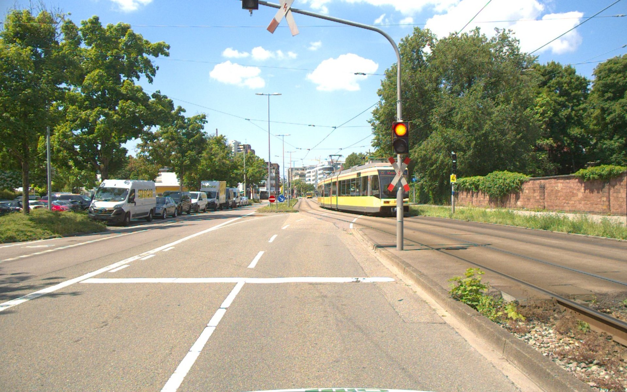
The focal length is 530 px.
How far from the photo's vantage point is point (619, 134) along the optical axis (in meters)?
77.8

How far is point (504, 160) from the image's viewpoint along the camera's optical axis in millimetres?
53085

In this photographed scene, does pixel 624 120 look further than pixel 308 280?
Yes

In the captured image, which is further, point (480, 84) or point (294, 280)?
point (480, 84)

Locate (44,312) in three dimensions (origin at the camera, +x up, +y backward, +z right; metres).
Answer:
(-1.46, -6.73, -3.50)

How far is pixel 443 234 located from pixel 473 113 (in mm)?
34315

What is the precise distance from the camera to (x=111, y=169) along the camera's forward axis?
35.0 meters

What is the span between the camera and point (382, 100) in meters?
58.3

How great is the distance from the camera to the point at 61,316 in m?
6.56

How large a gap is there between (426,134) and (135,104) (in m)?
34.3

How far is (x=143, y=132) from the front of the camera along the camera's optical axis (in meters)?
38.9

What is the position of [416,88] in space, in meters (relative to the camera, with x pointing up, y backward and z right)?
(10.58, -56.07, 10.38)

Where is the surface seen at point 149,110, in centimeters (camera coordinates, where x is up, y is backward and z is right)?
(542, -3664, -1175)

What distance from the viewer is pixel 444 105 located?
2102 inches

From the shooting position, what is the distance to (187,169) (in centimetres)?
5473

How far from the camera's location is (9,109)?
2348 cm

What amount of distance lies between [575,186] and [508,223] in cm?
936

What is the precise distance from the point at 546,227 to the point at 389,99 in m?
40.7

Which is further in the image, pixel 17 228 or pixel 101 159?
pixel 101 159

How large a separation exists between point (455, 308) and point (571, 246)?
7939 mm

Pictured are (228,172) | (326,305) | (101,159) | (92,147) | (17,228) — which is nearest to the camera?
(326,305)

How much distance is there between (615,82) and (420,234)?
2892 inches

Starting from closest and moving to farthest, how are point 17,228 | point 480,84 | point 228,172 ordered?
point 17,228 → point 480,84 → point 228,172
